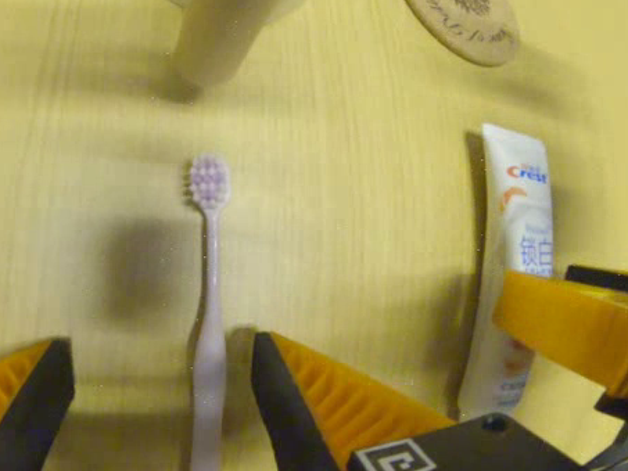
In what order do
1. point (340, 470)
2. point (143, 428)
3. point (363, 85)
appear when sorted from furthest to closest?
point (363, 85)
point (143, 428)
point (340, 470)

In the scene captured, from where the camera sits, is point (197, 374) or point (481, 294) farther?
point (481, 294)

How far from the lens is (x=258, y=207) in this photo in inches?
5.10

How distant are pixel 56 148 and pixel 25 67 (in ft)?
0.106

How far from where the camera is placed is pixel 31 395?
0.084m

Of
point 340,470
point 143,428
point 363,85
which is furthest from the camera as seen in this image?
point 363,85

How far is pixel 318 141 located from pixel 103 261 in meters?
0.078

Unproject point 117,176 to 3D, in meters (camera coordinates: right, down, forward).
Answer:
(-0.054, -0.018, 0.112)

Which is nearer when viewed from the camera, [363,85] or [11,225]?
[11,225]

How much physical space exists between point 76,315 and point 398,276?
102 millimetres

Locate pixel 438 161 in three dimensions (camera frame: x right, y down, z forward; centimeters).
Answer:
(4.8, -2.9, 16.0)

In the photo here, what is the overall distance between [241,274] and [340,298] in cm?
3.4

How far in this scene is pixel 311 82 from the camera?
14.0 centimetres

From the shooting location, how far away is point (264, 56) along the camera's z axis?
0.134 meters

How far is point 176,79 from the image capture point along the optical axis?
0.120 metres

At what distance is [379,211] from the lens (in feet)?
0.484

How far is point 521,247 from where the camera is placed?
0.149 m

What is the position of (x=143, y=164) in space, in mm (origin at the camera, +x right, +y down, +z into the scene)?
(-48, -23, 115)

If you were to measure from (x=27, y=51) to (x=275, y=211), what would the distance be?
96mm

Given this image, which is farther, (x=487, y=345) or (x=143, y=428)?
(x=487, y=345)

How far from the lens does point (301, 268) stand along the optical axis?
0.442 ft

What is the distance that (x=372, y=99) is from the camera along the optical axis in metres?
0.150

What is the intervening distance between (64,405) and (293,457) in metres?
0.063
